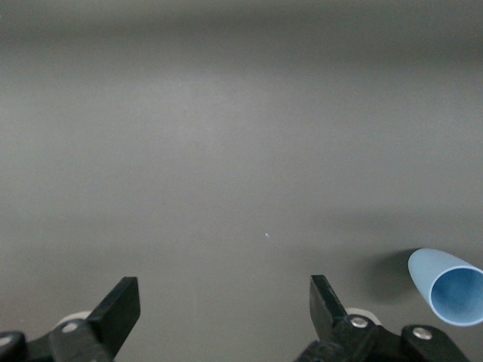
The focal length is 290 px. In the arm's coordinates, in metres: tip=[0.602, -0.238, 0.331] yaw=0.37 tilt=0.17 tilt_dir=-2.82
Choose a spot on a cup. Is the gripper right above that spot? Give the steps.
Cup: pixel (448, 282)
Where the gripper would land: (270, 204)
Error right in the image ≈ 0.270 m
Error up in the image ≈ -0.118 m
Image right, in the arm's axes = (cos(yaw), sin(yaw)) = (cos(0.37), sin(0.37)) = (0.932, 0.362)
Image up, in the arm's axes = (-sin(yaw), cos(yaw)) = (-0.362, 0.932)
Move = error right × image right + error up × image up = 0.270 × (0.932, 0.362) + (-0.118) × (-0.362, 0.932) = (0.294, -0.012) m
Target = tip + move = (0.602, -0.238) + (0.294, -0.012) = (0.896, -0.250) m
Length of the move = √(0.294² + (-0.012)²) = 0.294 m
Lined up (within 0.02 m)? 0.294 ≥ 0.02, so no
